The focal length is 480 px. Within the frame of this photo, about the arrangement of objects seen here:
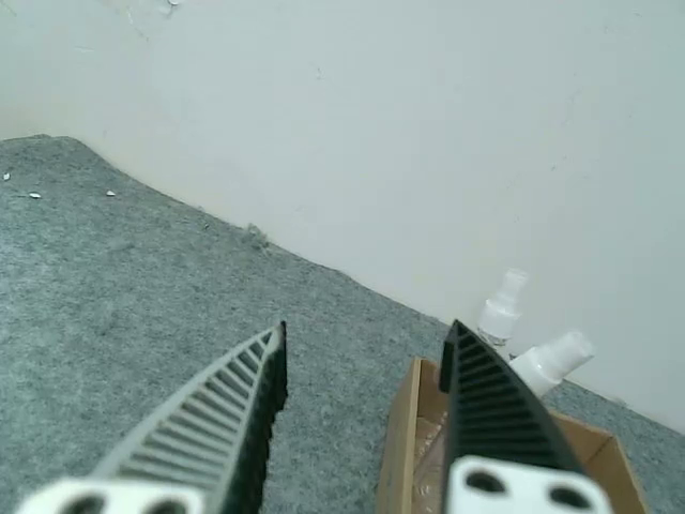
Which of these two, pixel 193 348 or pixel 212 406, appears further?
pixel 193 348

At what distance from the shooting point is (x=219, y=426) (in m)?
0.091

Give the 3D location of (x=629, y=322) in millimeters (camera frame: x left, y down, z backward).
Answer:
(-306, 67, -512)

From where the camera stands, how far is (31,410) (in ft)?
1.085

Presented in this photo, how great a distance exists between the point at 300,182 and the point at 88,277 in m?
0.246

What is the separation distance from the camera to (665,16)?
389 mm

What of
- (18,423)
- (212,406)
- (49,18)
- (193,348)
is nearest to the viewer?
(212,406)

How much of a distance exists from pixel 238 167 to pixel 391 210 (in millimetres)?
195

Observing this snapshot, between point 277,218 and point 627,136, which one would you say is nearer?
point 627,136

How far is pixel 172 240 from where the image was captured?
1.781 ft

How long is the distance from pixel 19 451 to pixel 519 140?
1.561 feet

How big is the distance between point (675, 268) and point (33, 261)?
608 mm

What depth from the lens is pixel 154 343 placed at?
0.412 metres

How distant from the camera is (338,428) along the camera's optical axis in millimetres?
404

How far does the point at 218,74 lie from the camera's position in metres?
0.543

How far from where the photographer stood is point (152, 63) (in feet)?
1.849

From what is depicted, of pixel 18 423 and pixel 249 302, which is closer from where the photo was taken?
pixel 18 423

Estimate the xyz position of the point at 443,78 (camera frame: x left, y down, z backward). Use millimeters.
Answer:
(-100, -175, -470)

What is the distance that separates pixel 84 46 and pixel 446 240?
19.26 inches

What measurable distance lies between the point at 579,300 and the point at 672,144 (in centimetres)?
17.7

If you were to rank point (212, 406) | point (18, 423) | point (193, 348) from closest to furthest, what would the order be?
point (212, 406)
point (18, 423)
point (193, 348)

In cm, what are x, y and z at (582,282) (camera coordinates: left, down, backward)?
(-25.6, 2.4, -51.1)

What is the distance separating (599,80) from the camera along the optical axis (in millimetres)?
426
